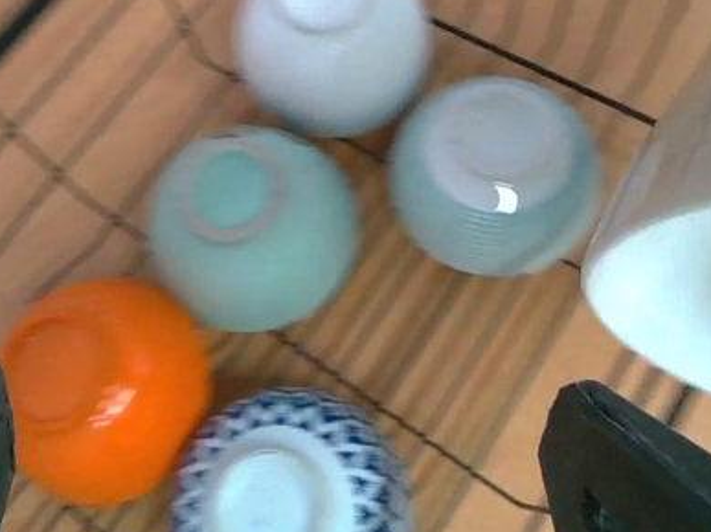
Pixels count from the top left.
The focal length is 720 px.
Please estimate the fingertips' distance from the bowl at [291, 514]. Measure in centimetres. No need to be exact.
around 23 cm
